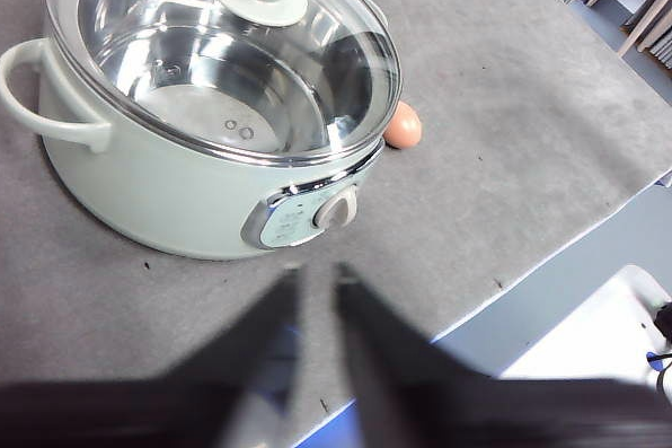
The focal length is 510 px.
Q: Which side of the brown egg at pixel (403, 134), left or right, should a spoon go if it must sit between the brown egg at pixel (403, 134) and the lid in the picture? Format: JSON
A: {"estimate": "left"}
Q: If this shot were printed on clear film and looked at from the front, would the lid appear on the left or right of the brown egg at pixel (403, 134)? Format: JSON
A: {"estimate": "left"}
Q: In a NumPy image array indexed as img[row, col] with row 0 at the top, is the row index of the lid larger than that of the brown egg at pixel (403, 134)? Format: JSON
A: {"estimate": "no"}
